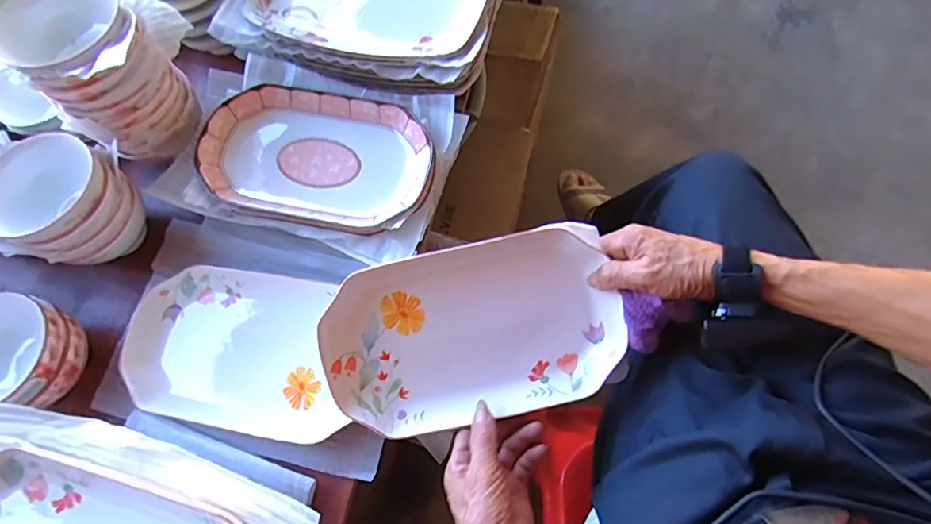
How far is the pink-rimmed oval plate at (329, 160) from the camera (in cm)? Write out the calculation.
Edges: (198, 137), (434, 177)
Physical span: about 29.1 cm
Span in pixels = sqrt((434 - 198)^2 + (177 - 137)^2) = 239 px
Focal length: about 500 px
Depth = focal length * physical span / span in pixels = 500 * 29.1 / 239 = 60.9 cm
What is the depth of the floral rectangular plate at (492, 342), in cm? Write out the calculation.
Edges: (322, 368), (620, 297)
Physical span: about 30.6 cm
Span in pixels = sqrt((620 - 322)^2 + (368 - 297)^2) = 306 px
Depth = focal length * physical span / span in pixels = 500 * 30.6 / 306 = 50.0 cm
